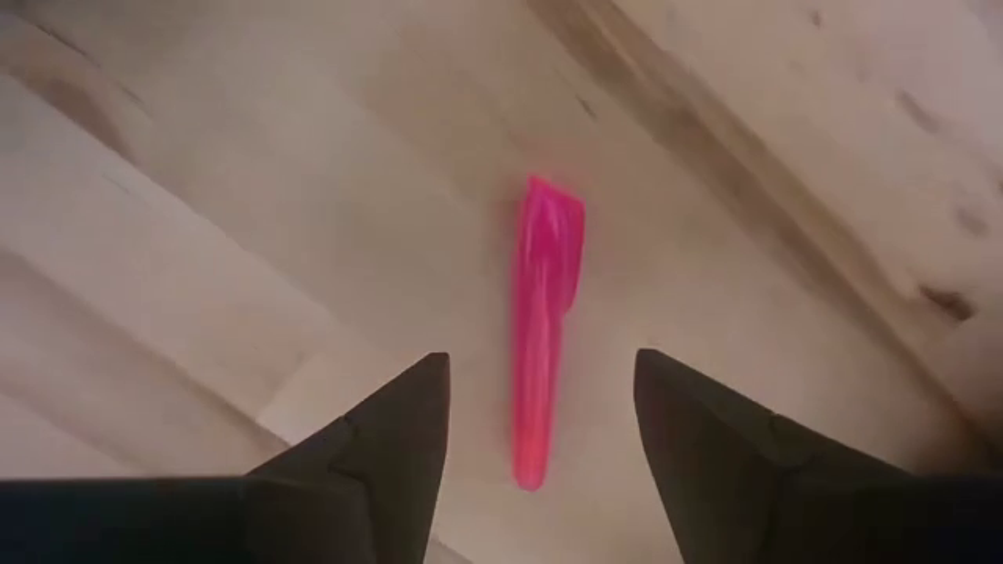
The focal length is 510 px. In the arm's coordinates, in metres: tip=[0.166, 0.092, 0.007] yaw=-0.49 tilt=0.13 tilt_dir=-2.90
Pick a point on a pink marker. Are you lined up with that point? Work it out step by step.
Pink marker: pixel (546, 320)
Spot straight below the gripper: (546, 330)
Error right in the image ≈ -0.001 m
Error up in the image ≈ 0.003 m
Image right, in the arm's axes = (cos(yaw), sin(yaw)) = (cos(-0.49), sin(-0.49)) = (0.882, -0.471)
Image up, in the arm's axes = (-sin(yaw), cos(yaw)) = (0.471, 0.882)
Move = error right * image right + error up * image up = -0.001 * (0.882, -0.471) + 0.003 * (0.471, 0.882) = (0.001, 0.003) m
Target = tip + move = (0.166, 0.092) + (0.001, 0.003) = (0.167, 0.095) m
Length of the move = sqrt(0.001^2 + 0.003^2) = 0.003 m
Lined up (within 0.02 m)? 0.003 < 0.02, so yes
